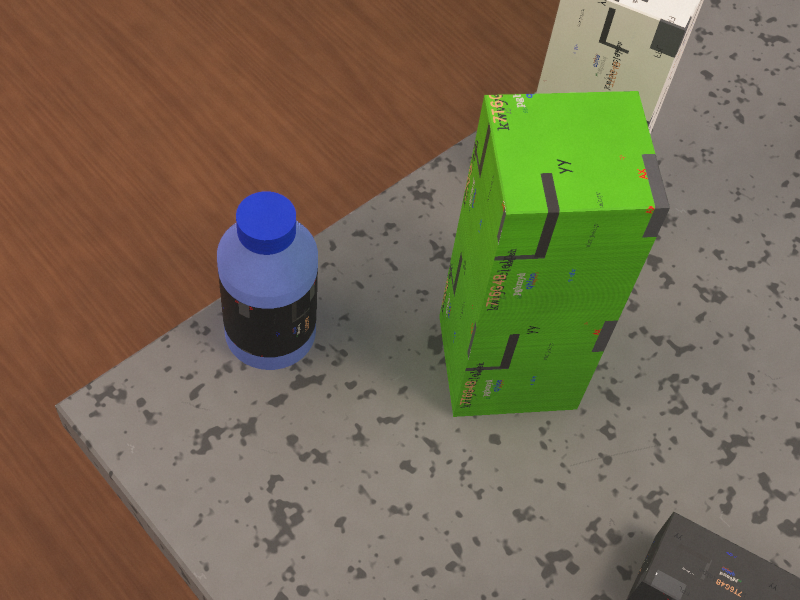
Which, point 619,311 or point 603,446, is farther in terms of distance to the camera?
point 603,446

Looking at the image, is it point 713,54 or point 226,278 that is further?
point 713,54

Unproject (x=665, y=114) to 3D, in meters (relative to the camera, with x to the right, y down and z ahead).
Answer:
(0.180, -0.126, 0.793)

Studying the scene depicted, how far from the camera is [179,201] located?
1539mm

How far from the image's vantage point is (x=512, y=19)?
175.8 cm

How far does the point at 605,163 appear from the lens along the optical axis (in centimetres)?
51.2

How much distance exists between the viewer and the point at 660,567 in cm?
58.6

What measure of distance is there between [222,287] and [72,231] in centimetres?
94.4

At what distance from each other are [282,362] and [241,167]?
0.947m

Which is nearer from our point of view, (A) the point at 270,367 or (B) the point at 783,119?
(A) the point at 270,367

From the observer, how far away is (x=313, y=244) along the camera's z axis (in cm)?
61.7

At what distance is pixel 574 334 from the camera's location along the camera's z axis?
592 mm

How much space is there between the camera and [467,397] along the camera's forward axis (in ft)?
2.107

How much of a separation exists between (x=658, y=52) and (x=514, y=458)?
0.231 m

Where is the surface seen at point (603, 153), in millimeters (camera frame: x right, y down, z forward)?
(90, -64, 515)

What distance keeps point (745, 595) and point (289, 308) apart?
27.3 centimetres

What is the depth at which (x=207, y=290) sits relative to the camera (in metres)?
1.471
